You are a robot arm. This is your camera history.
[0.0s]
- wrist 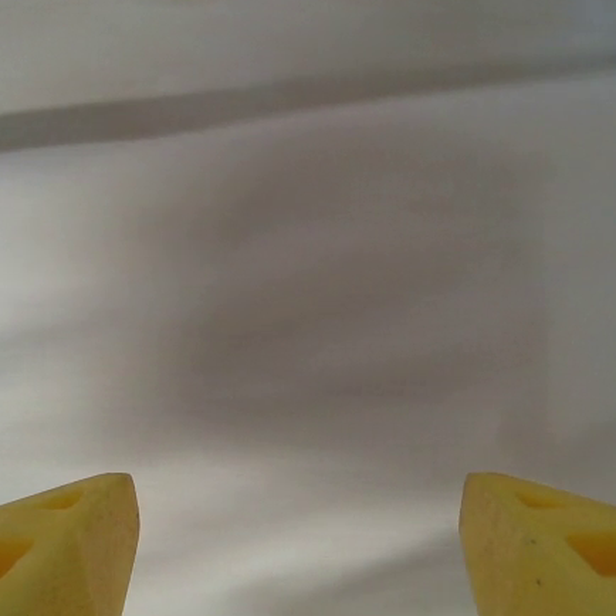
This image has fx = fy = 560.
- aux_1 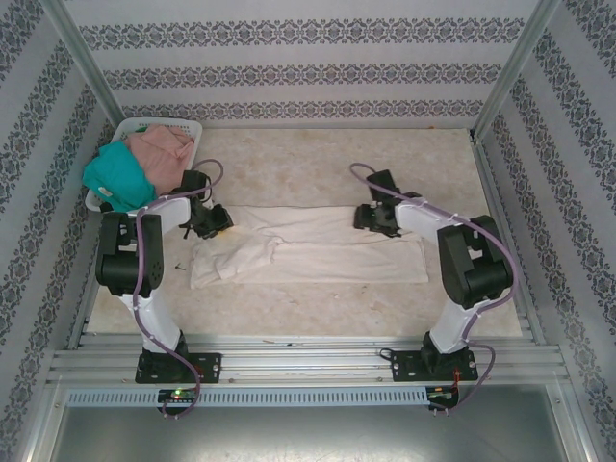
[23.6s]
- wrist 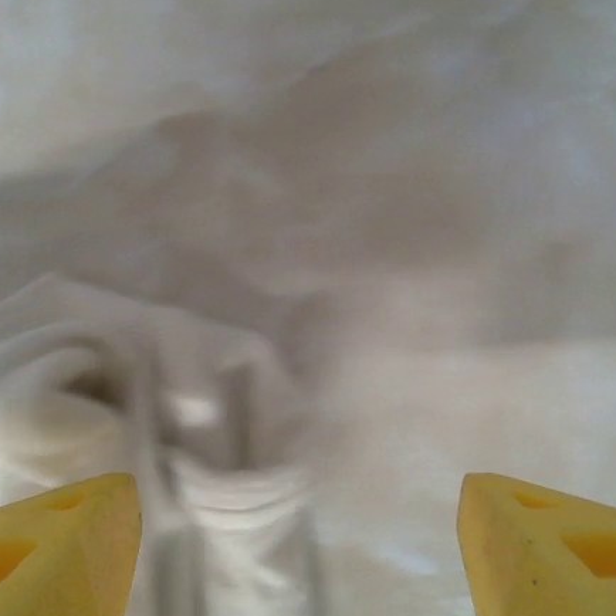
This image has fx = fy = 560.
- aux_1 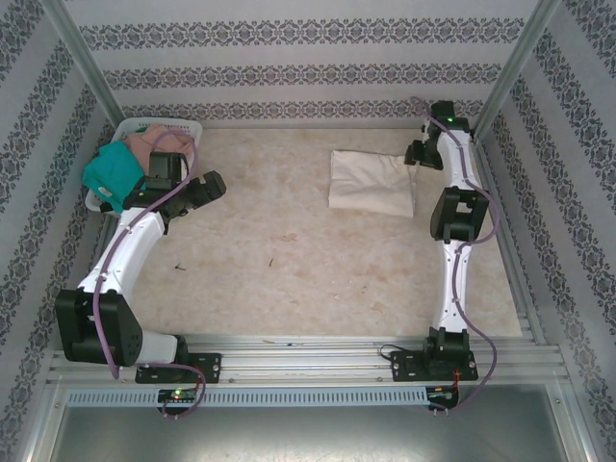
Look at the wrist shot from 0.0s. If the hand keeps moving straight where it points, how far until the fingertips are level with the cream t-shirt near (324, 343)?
0.03m.
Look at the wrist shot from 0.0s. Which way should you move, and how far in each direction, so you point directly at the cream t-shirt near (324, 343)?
0.01m right and 0.01m up.
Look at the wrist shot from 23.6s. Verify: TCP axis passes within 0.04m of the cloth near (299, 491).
Yes.
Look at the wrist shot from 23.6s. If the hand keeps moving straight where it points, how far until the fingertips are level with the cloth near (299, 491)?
0.03m.
